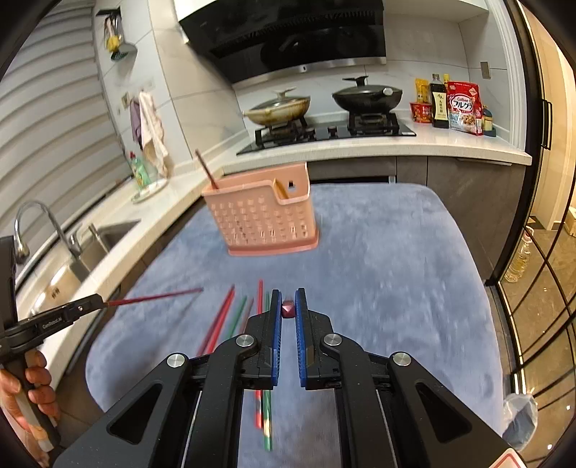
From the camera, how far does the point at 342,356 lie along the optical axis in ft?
0.21

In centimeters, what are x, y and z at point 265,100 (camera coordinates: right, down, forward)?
(-14.6, -84.7, 114.4)

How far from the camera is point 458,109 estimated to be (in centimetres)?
64.9

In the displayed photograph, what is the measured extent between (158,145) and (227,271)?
767 mm

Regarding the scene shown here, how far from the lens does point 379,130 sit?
766mm

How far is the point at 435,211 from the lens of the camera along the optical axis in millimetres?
407

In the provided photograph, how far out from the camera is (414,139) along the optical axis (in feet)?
2.10

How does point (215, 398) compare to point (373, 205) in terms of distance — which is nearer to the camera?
point (215, 398)

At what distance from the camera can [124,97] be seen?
2.265 ft

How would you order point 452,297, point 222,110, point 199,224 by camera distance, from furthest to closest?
point 222,110 > point 199,224 > point 452,297

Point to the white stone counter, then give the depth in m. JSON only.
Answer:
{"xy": [468, 144], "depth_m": 0.548}

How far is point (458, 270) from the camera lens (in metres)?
0.28

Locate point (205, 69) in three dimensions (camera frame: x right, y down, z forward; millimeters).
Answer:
(-440, -900, 842)

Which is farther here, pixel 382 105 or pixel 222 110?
pixel 222 110

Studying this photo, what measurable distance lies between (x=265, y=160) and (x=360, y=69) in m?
0.79

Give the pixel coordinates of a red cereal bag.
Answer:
[464,108]

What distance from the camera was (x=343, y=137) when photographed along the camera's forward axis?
756mm

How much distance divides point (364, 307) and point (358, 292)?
0.093 feet

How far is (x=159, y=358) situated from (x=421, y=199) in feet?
2.02
